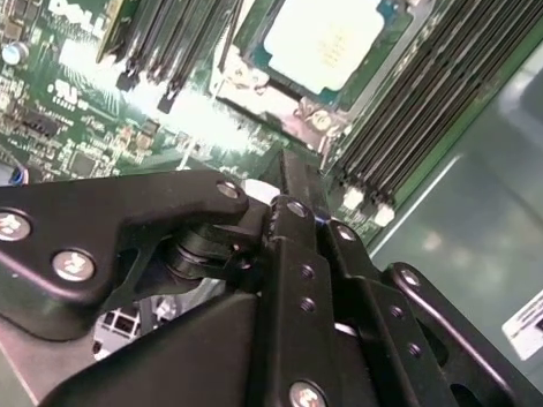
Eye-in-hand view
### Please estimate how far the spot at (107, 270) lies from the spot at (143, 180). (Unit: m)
0.031

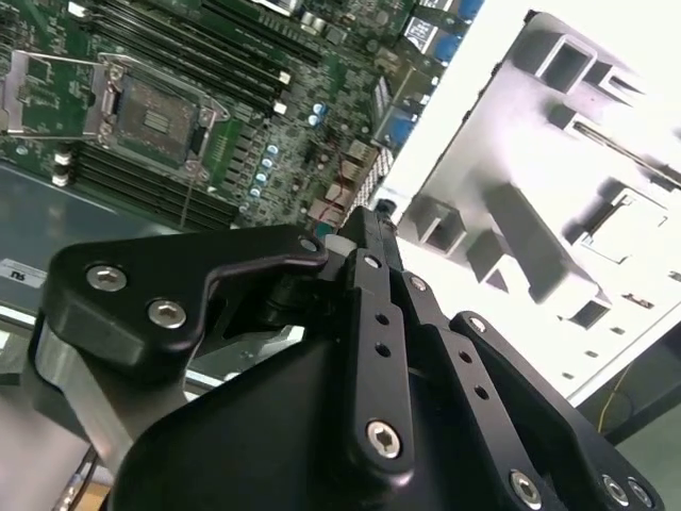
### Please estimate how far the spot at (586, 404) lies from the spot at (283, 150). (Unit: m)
1.846

